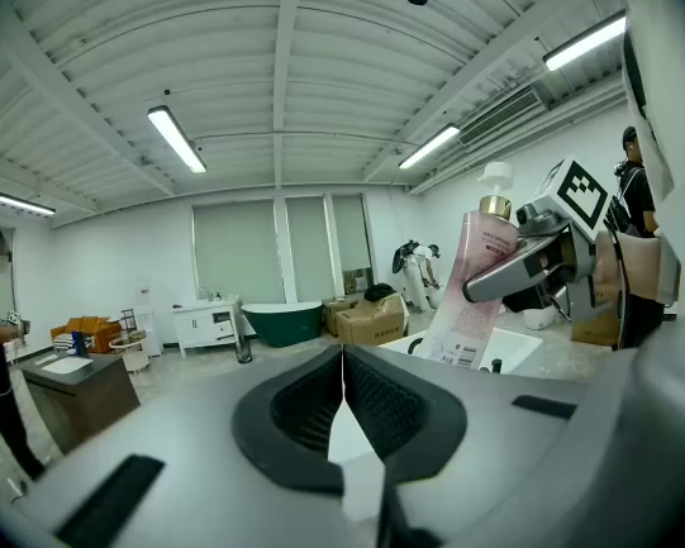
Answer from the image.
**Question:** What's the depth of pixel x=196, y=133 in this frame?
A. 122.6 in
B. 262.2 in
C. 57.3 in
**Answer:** C. 57.3 in

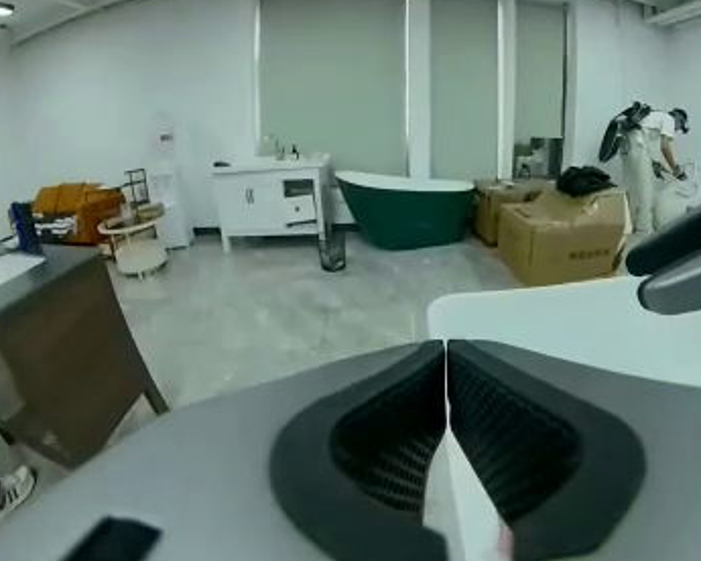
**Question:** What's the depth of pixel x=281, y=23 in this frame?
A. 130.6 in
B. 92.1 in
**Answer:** B. 92.1 in

